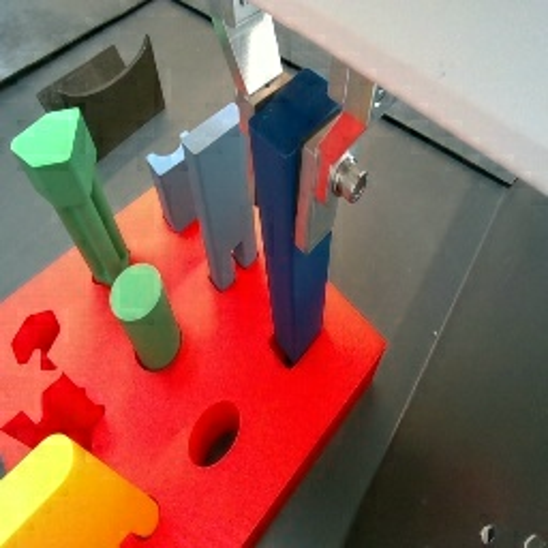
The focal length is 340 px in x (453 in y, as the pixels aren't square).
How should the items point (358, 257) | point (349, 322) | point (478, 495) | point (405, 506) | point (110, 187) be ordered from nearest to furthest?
point (478, 495), point (405, 506), point (349, 322), point (358, 257), point (110, 187)

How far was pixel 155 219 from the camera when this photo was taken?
304 mm

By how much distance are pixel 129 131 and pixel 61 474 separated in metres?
0.395

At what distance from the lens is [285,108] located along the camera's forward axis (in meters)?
0.123

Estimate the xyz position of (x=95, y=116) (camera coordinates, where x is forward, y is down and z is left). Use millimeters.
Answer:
(398, -143, 206)

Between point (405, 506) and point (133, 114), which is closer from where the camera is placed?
point (405, 506)

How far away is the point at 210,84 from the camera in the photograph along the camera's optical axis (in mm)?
490

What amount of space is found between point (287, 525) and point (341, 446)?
0.193ft

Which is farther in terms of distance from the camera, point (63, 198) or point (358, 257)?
point (358, 257)

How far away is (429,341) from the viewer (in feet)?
0.969

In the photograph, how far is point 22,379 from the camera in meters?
0.184

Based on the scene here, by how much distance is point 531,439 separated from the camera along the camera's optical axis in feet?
0.464

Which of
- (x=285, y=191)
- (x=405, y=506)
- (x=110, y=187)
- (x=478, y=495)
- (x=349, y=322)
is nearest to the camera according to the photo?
(x=285, y=191)

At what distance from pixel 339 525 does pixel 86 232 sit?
23.4 centimetres

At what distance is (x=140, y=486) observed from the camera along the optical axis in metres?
0.205

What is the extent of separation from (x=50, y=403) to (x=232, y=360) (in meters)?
0.111

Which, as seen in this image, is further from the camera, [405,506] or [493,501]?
[405,506]

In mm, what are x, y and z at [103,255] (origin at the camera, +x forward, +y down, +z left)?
(247, -11, 121)

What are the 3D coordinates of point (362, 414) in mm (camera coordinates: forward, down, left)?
(268, 83, -76)

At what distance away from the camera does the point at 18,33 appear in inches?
20.10

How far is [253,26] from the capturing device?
11.9 cm

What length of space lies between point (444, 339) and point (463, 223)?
0.400 ft

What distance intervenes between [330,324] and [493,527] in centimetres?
13.5
